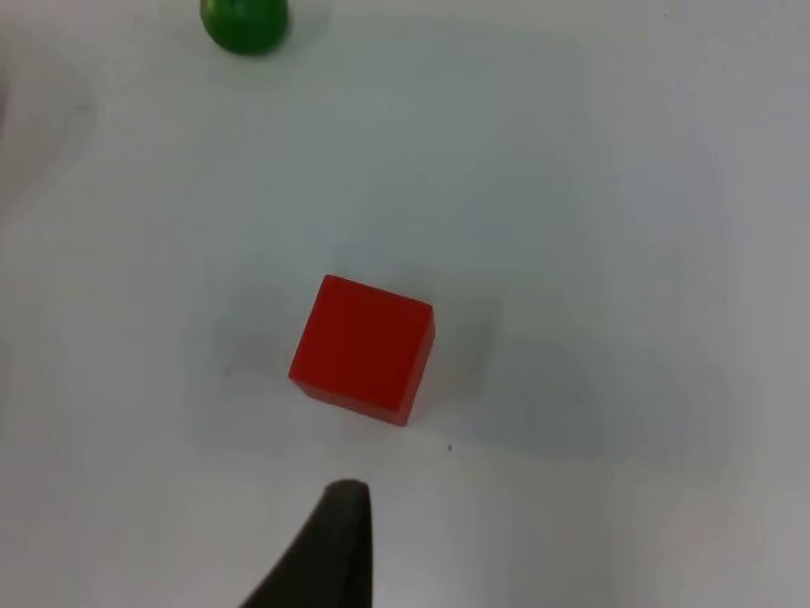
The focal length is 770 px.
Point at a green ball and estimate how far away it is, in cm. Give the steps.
Pixel: (244, 23)
Opposite edges: (205, 28), (287, 28)
Size in pixels = 287 - 205 = 82 px
Physical size ~ 4.2 cm
Distance from the camera = focal length * physical size / size in pixels = 770 * 4.2 / 82 = 39.4 cm
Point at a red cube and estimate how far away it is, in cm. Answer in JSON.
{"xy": [361, 348], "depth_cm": 32.2}
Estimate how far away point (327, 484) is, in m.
0.357
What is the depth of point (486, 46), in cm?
42.0
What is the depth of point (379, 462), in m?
0.358
